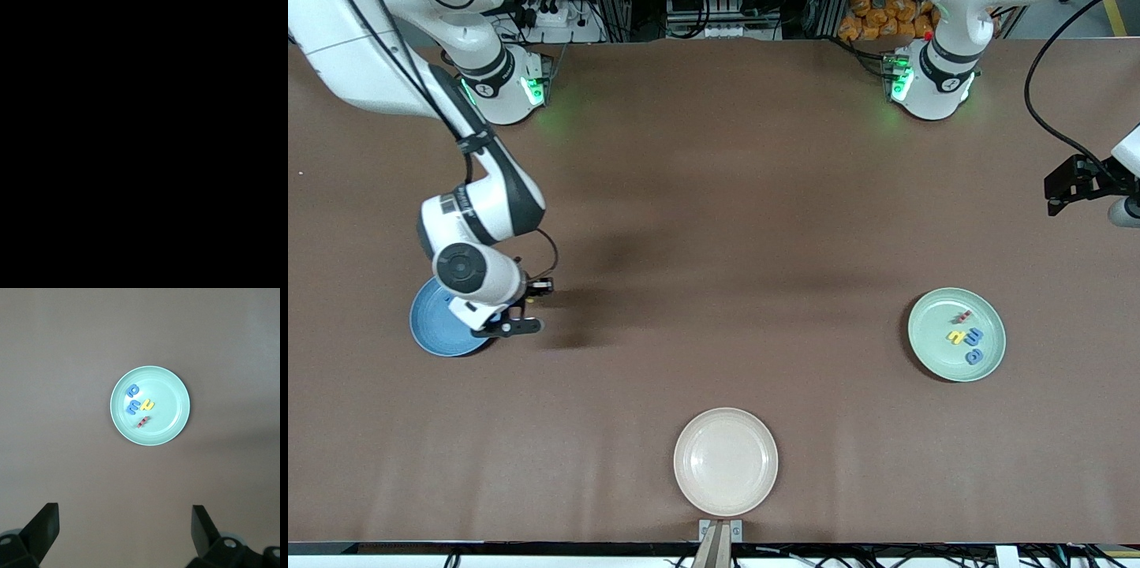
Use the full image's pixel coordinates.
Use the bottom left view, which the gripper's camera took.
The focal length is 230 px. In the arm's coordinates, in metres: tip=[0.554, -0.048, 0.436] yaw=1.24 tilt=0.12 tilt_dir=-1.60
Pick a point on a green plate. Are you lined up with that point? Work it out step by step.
Green plate: at (170, 413)
Spot straight below the gripper: (154, 433)
Offset right in the image ≈ 0.040 m
Offset up in the image ≈ 0.052 m
Image right, in the arm's axes = (cos(yaw), sin(yaw)) = (cos(1.24), sin(1.24)) = (0.325, 0.946)
Image up, in the arm's axes = (-sin(yaw), cos(yaw)) = (-0.946, 0.325)
Move = offset right × image right + offset up × image up = 0.040 × (0.325, 0.946) + 0.052 × (-0.946, 0.325) = (-0.036, 0.055) m
New position = tip + move = (0.554, -0.048) + (-0.036, 0.055) = (0.518, 0.007) m
Distance to move = √((-0.036)² + 0.055²) = 0.066 m
Lined up (within 0.02 m)? 0.066 ≥ 0.02, so no
